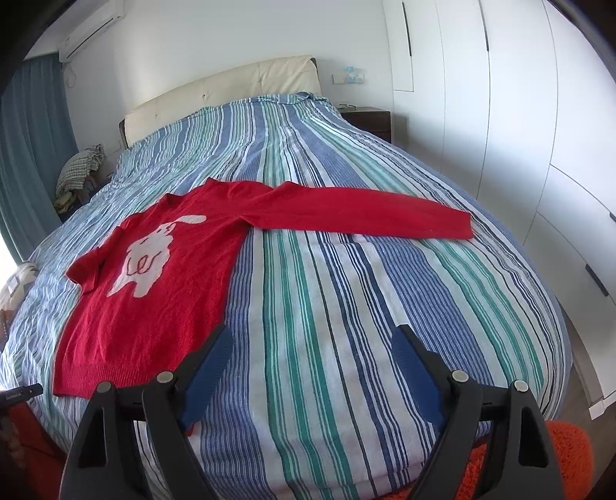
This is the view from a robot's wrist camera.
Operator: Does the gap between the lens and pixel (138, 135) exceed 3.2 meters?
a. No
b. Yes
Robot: a
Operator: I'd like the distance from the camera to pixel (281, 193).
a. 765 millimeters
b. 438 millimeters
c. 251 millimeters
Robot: b
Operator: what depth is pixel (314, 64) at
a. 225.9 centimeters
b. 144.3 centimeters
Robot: b
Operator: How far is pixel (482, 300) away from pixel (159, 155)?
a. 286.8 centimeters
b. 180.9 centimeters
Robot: b
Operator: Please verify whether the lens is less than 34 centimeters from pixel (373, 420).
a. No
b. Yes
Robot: b
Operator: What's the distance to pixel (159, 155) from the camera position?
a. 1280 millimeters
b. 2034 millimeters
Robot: a
